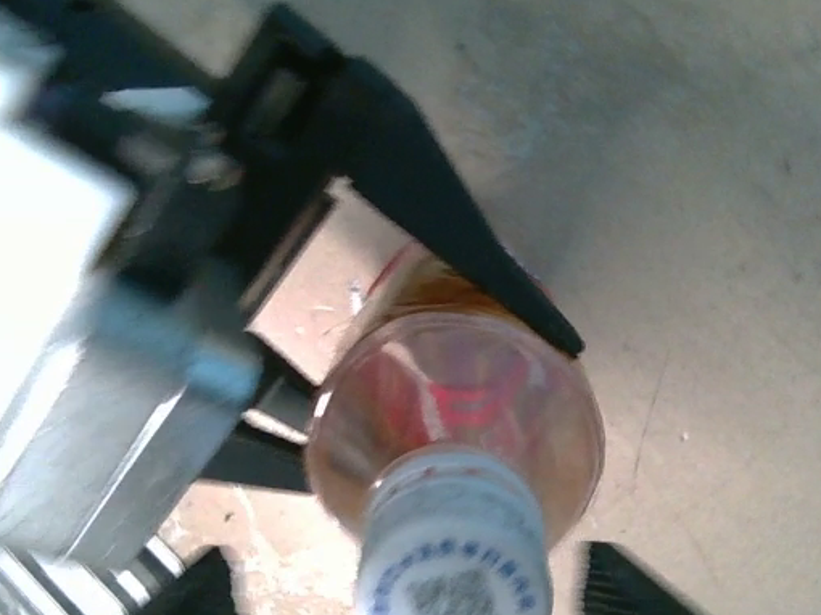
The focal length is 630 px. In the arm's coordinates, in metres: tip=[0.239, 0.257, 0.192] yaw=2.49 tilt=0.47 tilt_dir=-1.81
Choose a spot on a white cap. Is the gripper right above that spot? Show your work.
White cap: at (453, 598)
Spot straight below the gripper: (410, 576)
Gap right in the picture ≈ 0.008 m
Gap up in the picture ≈ -0.002 m
Picture right, in the arm's axes = (cos(yaw), sin(yaw)) = (cos(2.49), sin(2.49)) = (-0.795, 0.606)
Picture up, in the arm's axes = (-sin(yaw), cos(yaw)) = (-0.606, -0.795)
Move = gap right × picture right + gap up × picture up = 0.008 × (-0.795, 0.606) + (-0.002) × (-0.606, -0.795) = (-0.005, 0.006) m
New position = tip + move = (0.239, 0.257) + (-0.005, 0.006) = (0.234, 0.263) m
Length of the move = √((-0.005)² + 0.006²) = 0.008 m
Lined up (within 0.02 m)? 0.008 < 0.02, so yes
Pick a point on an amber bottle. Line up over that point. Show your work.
Amber bottle: at (453, 404)
Spot straight below the gripper: (410, 576)
Gap right in the picture ≈ 0.004 m
Gap up in the picture ≈ 0.023 m
Picture right, in the arm's axes = (cos(yaw), sin(yaw)) = (cos(2.49), sin(2.49)) = (-0.795, 0.606)
Picture up, in the arm's axes = (-sin(yaw), cos(yaw)) = (-0.606, -0.795)
Move = gap right × picture right + gap up × picture up = 0.004 × (-0.795, 0.606) + 0.023 × (-0.606, -0.795) = (-0.017, -0.016) m
New position = tip + move = (0.239, 0.257) + (-0.017, -0.016) = (0.222, 0.241) m
Length of the move = √((-0.017)² + (-0.016)²) = 0.023 m
Lined up before moving (within 0.02 m)? 0.023 ≥ 0.02, so no
